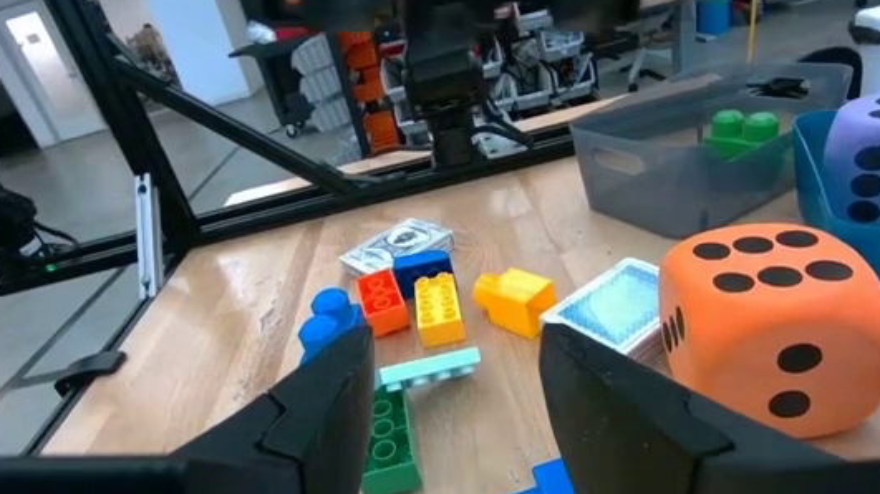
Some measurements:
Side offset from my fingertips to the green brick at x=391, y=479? 17mm left, more or less.
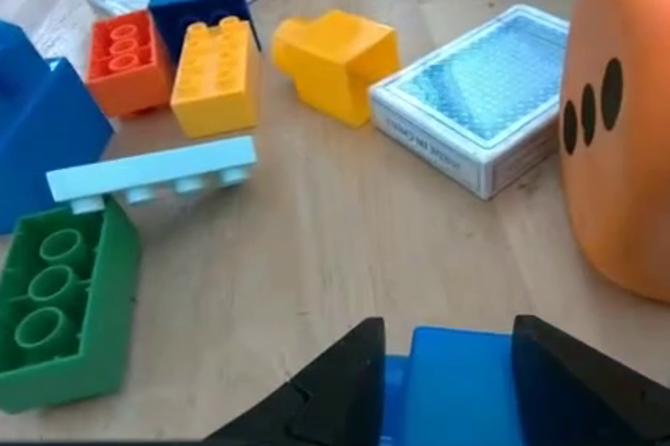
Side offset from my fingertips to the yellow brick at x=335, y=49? 36mm left, more or less.
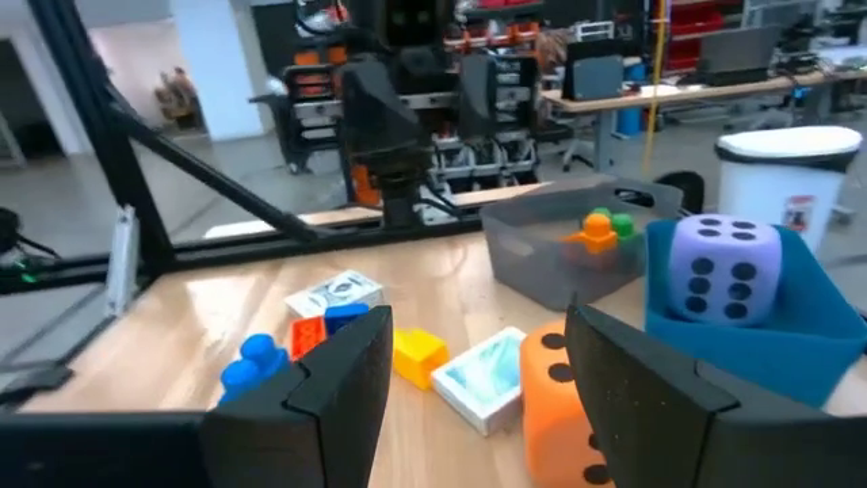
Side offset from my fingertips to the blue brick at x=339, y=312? 106mm left, more or less.
